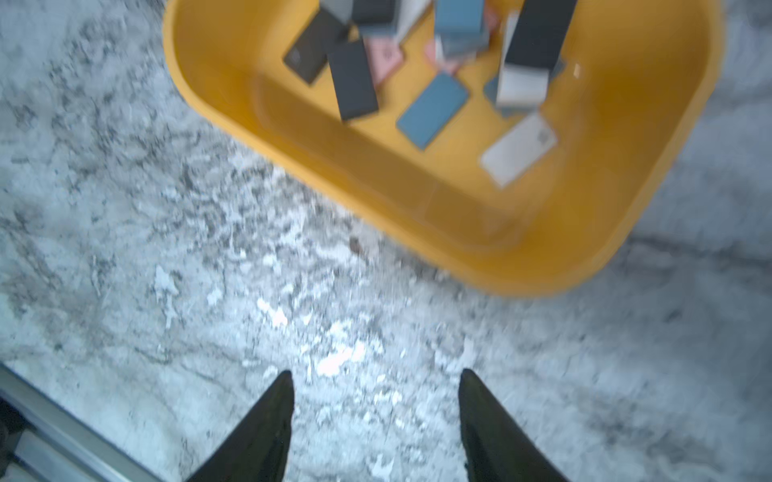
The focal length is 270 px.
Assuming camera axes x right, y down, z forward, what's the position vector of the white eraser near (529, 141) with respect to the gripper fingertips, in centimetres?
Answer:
(9.7, -10.6, 7.7)
